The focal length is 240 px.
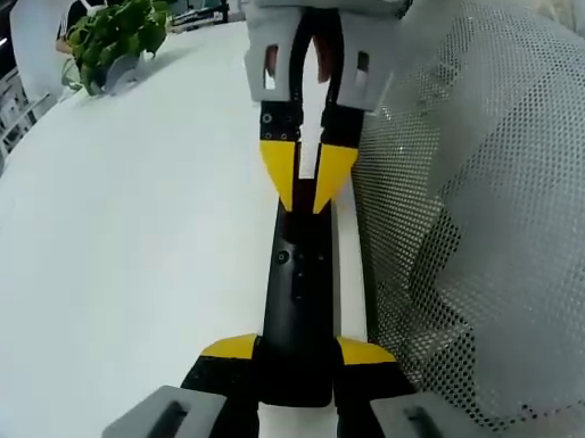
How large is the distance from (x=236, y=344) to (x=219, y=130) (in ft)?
0.776

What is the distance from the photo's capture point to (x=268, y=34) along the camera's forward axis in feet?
0.342

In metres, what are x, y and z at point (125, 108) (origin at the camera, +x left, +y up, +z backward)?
(0.315, 0.206, -0.337)

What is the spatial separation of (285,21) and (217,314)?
178mm

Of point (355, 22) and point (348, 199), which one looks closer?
point (355, 22)

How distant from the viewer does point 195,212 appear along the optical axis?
186mm

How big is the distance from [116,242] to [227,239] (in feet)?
0.345

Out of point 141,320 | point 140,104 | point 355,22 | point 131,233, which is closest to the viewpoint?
point 355,22

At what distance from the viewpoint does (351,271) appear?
0.503 ft

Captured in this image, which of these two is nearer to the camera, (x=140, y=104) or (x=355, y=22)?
(x=355, y=22)

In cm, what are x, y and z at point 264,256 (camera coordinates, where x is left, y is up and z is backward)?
(1.9, -2.6, -16.2)

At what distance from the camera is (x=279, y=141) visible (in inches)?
5.15

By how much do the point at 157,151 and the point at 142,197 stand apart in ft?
0.238

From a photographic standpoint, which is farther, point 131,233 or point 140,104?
point 140,104

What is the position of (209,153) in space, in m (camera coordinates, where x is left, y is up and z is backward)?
(0.085, 0.068, -0.232)

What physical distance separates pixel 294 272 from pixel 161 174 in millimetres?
173

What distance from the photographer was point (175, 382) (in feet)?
0.355

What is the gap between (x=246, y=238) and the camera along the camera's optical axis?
0.171 metres

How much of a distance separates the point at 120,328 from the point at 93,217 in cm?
12.7

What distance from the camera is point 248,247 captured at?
0.166 meters

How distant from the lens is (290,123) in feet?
0.417

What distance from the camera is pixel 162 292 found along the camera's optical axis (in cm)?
14.4

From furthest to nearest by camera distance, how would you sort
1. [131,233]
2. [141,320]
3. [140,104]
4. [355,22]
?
[140,104] → [131,233] → [141,320] → [355,22]
